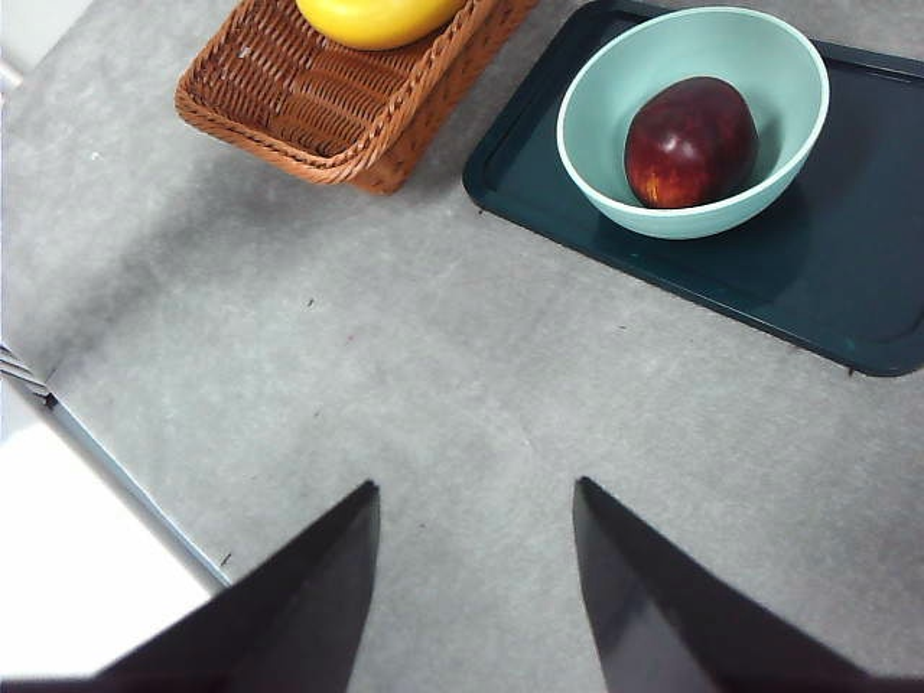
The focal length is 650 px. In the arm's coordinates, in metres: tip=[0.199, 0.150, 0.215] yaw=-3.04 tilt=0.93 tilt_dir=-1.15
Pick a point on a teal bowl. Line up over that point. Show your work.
Teal bowl: pixel (748, 49)
Where the gripper would land: (641, 612)
Error right in the picture ≈ 0.087 m
Error up in the picture ≈ 0.251 m
Picture right, in the arm's axes = (cos(yaw), sin(yaw)) = (cos(-3.04), sin(-3.04)) = (-0.995, -0.101)
Picture up, in the arm's axes = (-sin(yaw), cos(yaw)) = (0.101, -0.995)
Move = error right × picture right + error up × picture up = 0.087 × (-0.995, -0.101) + 0.251 × (0.101, -0.995) = (-0.061, -0.259) m
New position = tip + move = (0.199, 0.150) + (-0.061, -0.259) = (0.138, -0.109) m
Length of the move = √((-0.061)² + (-0.259)²) = 0.266 m
Lined up to begin with (within 0.02 m)? 0.266 ≥ 0.02, so no
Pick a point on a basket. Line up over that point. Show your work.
Basket: pixel (328, 111)
Where the gripper would land: (641, 612)
Error right in the picture ≈ -0.178 m
Error up in the picture ≈ 0.333 m
Picture right, in the arm's axes = (cos(yaw), sin(yaw)) = (cos(-3.04), sin(-3.04)) = (-0.995, -0.101)
Picture up, in the arm's axes = (-sin(yaw), cos(yaw)) = (0.101, -0.995)
Move = error right × picture right + error up × picture up = -0.178 × (-0.995, -0.101) + 0.333 × (0.101, -0.995) = (0.211, -0.313) m
New position = tip + move = (0.199, 0.150) + (0.211, -0.313) = (0.410, -0.163) m
Length of the move = √(0.211² + (-0.313)²) = 0.377 m
Lined up to begin with (within 0.02 m)? 0.377 ≥ 0.02, so no
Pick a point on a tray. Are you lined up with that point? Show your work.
Tray: pixel (823, 270)
Where the gripper would land: (641, 612)
Error right in the picture ≈ 0.101 m
Error up in the picture ≈ 0.146 m
Picture right, in the arm's axes = (cos(yaw), sin(yaw)) = (cos(-3.04), sin(-3.04)) = (-0.995, -0.101)
Picture up, in the arm's axes = (-sin(yaw), cos(yaw)) = (0.101, -0.995)
Move = error right × picture right + error up × picture up = 0.101 × (-0.995, -0.101) + 0.146 × (0.101, -0.995) = (-0.086, -0.155) m
New position = tip + move = (0.199, 0.150) + (-0.086, -0.155) = (0.113, -0.005) m
Length of the move = √((-0.086)² + (-0.155)²) = 0.177 m
Lined up (within 0.02 m)? 0.177 ≥ 0.02, so no
